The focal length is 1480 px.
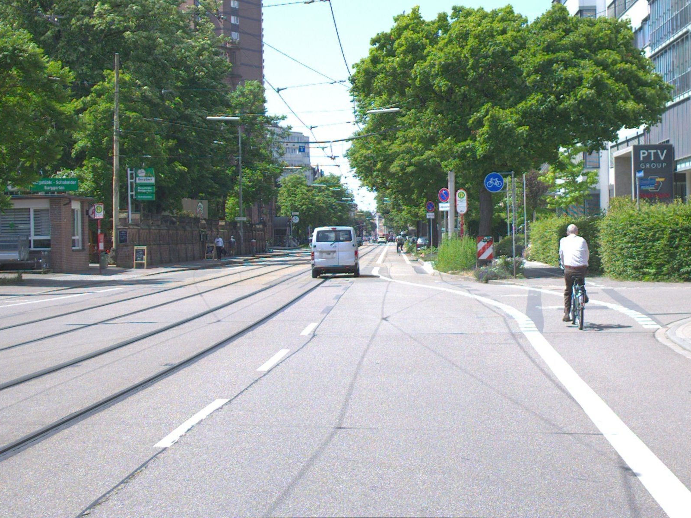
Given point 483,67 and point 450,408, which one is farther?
point 483,67

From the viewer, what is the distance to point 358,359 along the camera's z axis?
59.0 ft

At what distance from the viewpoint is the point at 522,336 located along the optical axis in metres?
21.9

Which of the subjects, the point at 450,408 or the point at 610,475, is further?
the point at 450,408

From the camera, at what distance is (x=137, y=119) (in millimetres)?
79410

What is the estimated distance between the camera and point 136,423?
11966 millimetres

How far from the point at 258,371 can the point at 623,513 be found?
8.68 meters

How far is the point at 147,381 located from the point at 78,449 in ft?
15.8

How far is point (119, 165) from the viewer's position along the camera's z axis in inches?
3132

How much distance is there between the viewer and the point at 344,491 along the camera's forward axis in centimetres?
892

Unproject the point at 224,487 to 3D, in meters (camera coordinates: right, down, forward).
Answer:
(-0.74, 1.39, 9.07)

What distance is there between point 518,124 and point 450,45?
5454 millimetres

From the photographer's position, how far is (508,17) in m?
50.4

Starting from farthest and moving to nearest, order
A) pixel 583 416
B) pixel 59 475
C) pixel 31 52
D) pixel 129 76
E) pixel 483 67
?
1. pixel 129 76
2. pixel 31 52
3. pixel 483 67
4. pixel 583 416
5. pixel 59 475

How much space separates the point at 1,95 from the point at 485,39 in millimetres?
19630

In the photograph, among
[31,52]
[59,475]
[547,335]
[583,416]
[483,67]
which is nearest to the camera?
[59,475]

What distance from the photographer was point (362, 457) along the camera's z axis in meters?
10.2

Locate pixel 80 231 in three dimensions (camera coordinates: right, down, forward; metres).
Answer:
(-11.80, -1.23, 66.22)

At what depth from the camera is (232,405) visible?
1319 cm

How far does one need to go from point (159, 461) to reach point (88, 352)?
9.67m

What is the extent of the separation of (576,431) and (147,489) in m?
4.16

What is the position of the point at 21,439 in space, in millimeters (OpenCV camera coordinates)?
(-2463, 1363, 11277)
